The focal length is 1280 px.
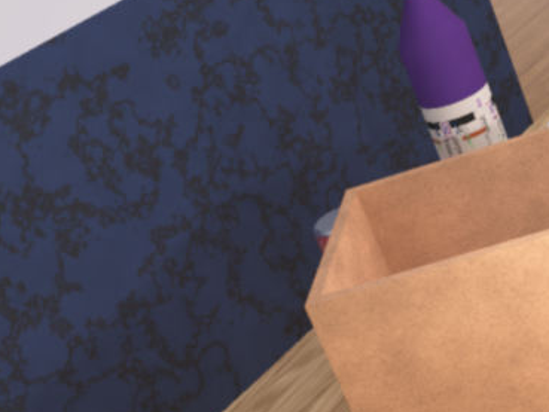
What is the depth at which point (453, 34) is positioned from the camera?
1.509 meters

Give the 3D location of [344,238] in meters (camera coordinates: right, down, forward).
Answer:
(0.068, 0.032, 1.253)

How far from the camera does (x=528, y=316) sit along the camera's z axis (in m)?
1.088

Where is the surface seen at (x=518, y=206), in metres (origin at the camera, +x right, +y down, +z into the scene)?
(0.253, 0.000, 1.314)

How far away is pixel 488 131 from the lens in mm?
1548

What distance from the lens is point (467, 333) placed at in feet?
3.629

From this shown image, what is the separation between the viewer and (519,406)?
112.6 centimetres

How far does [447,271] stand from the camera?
3.561 ft

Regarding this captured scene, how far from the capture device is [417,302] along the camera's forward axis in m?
1.103

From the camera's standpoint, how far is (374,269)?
4.330 ft

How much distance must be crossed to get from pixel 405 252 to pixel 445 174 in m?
0.101

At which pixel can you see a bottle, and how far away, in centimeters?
(445, 73), 151.7 centimeters
